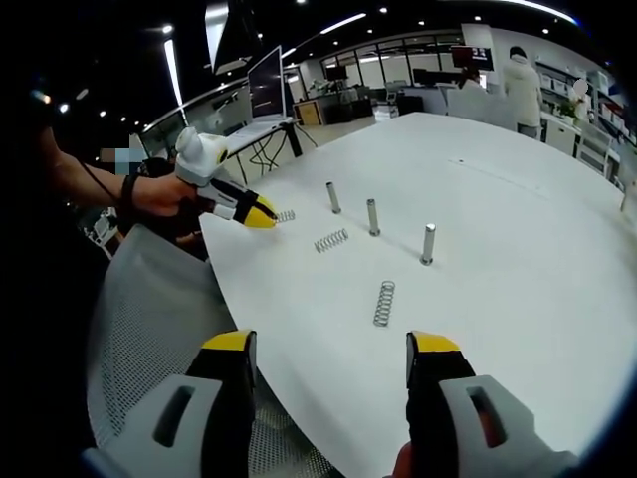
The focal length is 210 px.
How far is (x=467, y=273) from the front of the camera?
0.221 m

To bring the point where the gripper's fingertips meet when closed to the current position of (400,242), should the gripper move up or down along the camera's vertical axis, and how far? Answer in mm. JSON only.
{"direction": "up", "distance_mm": 63}

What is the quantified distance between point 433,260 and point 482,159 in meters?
0.406

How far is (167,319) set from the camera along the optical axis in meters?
0.214

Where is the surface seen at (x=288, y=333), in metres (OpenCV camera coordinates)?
(-0.045, 0.105, 0.228)

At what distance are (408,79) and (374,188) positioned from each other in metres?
5.909

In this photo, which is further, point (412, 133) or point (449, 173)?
point (412, 133)

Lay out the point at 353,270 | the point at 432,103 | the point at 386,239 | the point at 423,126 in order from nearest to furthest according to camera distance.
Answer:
the point at 353,270
the point at 386,239
the point at 423,126
the point at 432,103

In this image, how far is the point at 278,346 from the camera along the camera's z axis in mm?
218

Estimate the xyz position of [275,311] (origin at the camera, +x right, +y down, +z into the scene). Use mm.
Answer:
(-66, 87, 256)

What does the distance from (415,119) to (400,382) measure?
1068 mm

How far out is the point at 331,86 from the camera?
4.166 m

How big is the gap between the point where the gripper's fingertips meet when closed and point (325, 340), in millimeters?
97

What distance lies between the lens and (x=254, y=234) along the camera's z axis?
0.399 meters

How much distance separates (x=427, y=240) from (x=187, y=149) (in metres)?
0.323

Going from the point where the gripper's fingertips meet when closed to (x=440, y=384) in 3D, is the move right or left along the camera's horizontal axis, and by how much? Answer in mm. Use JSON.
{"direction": "right", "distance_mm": 35}

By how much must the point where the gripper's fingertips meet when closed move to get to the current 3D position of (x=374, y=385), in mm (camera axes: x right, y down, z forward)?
(41, 72, 37)

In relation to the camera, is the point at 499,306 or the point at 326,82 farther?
the point at 326,82

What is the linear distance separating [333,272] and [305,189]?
0.886 ft

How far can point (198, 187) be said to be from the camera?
25.3cm

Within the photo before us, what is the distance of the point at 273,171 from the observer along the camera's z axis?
0.654 metres

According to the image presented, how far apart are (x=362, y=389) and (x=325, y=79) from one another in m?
5.853

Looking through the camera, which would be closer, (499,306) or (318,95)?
(499,306)

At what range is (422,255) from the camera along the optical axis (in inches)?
10.06

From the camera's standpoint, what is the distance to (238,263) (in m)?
0.346

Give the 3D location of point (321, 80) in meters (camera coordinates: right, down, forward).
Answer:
(-0.127, -4.375, 4.414)

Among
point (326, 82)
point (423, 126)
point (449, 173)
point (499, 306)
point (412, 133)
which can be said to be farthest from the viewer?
point (326, 82)
